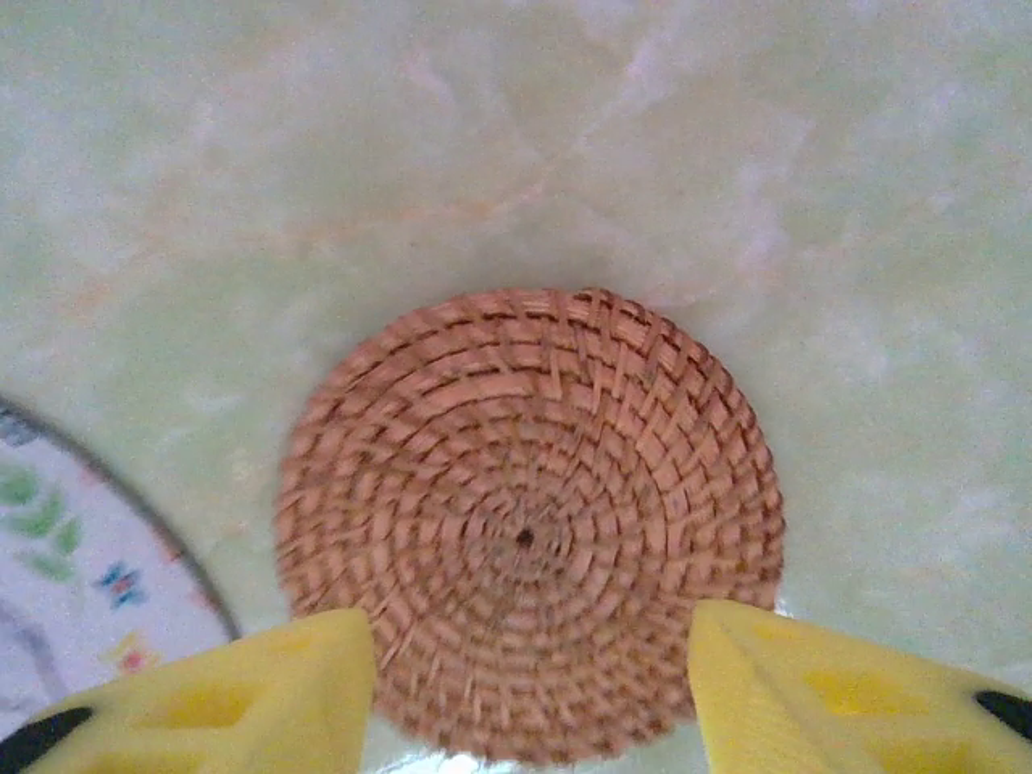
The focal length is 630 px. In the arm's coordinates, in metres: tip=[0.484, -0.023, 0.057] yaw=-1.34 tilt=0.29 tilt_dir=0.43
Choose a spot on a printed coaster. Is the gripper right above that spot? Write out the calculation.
Printed coaster: pixel (65, 549)
Spot straight below the gripper: (541, 533)
Error right in the picture ≈ -0.107 m
Error up in the picture ≈ -0.004 m
Picture right, in the arm's axes = (cos(yaw), sin(yaw)) = (cos(-1.34), sin(-1.34)) = (0.229, -0.973)
Picture up, in the arm's axes = (-sin(yaw), cos(yaw)) = (0.973, 0.229)
Move = error right * picture right + error up * picture up = -0.107 * (0.229, -0.973) + (-0.004) * (0.973, 0.229) = (-0.028, 0.103) m
Goal = tip + move = (0.484, -0.023) + (-0.028, 0.103) = (0.456, 0.080) m
Distance to move = sqrt((-0.028)^2 + 0.103^2) = 0.107 m
Lined up (within 0.02 m)? 0.107 >= 0.02, so no
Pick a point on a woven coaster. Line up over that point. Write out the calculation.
Woven coaster: pixel (529, 524)
Spot straight below the gripper: (541, 533)
Error right in the picture ≈ -0.003 m
Error up in the picture ≈ 0.002 m
Picture right, in the arm's axes = (cos(yaw), sin(yaw)) = (cos(-1.34), sin(-1.34)) = (0.229, -0.973)
Picture up, in the arm's axes = (-sin(yaw), cos(yaw)) = (0.973, 0.229)
Move = error right * picture right + error up * picture up = -0.003 * (0.229, -0.973) + 0.002 * (0.973, 0.229) = (0.001, 0.003) m
Goal = tip + move = (0.484, -0.023) + (0.001, 0.003) = (0.485, -0.020) m
Distance to move = sqrt(0.001^2 + 0.003^2) = 0.003 m
Lined up before the move (within 0.02 m)? 0.003 < 0.02, so yes
